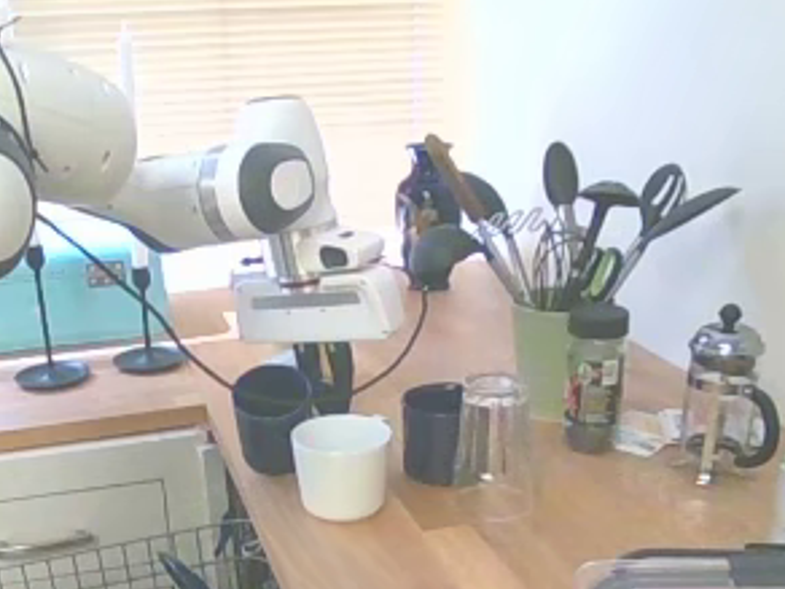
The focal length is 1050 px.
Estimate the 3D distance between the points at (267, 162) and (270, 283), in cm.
18.4
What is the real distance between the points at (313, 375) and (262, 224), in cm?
22.2
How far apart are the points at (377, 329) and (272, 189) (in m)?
0.19
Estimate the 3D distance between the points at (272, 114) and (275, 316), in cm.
22.0
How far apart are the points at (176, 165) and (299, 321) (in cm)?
21.7
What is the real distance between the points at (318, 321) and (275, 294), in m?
0.06
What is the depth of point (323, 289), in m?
1.10
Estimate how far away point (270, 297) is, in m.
1.15
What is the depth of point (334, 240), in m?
1.06
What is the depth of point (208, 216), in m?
1.00
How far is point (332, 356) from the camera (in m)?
1.13
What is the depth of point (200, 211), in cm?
99.8
